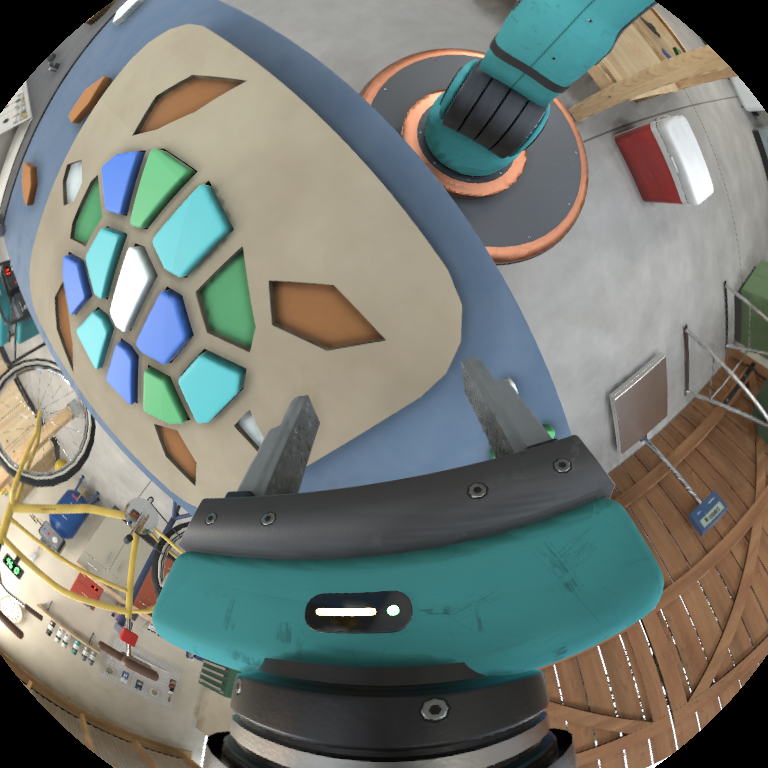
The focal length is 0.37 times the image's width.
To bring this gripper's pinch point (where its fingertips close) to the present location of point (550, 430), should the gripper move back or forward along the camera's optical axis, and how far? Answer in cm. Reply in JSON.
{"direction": "forward", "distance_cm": 8.2}

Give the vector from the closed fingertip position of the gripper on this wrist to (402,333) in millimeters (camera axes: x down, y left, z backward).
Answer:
(-37, -10, -22)

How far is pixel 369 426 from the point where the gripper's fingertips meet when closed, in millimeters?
62

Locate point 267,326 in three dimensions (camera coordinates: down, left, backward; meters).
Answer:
(-0.038, 0.076, -0.173)

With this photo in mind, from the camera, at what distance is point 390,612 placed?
35 millimetres

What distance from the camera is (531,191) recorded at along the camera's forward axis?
466mm

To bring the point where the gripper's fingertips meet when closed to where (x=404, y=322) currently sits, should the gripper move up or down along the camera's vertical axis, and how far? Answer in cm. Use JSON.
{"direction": "up", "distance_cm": 4.3}

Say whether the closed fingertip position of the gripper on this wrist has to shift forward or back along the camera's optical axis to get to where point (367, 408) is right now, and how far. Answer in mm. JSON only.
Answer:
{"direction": "forward", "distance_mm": 47}

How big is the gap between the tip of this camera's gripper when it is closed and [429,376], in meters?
0.047

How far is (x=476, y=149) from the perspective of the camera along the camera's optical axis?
344mm

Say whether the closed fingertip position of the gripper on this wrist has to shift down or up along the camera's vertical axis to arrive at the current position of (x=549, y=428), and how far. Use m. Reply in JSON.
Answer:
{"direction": "down", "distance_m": 0.038}

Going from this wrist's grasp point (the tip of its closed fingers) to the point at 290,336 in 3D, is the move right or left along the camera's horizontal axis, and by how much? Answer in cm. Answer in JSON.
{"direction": "left", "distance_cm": 6.2}

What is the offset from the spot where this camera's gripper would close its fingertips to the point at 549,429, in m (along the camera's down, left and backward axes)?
(0.038, -0.156, -0.083)

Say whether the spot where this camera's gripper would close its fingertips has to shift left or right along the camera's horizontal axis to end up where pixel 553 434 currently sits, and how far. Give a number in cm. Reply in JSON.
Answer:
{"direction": "right", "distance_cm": 16.1}

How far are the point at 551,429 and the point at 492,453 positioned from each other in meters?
0.063

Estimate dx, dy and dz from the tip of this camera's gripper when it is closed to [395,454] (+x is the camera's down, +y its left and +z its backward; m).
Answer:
(0.061, -0.009, -0.108)

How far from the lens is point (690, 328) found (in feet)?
3.244

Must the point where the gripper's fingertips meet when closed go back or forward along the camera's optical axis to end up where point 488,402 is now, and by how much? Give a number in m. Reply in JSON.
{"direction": "back", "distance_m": 0.048}
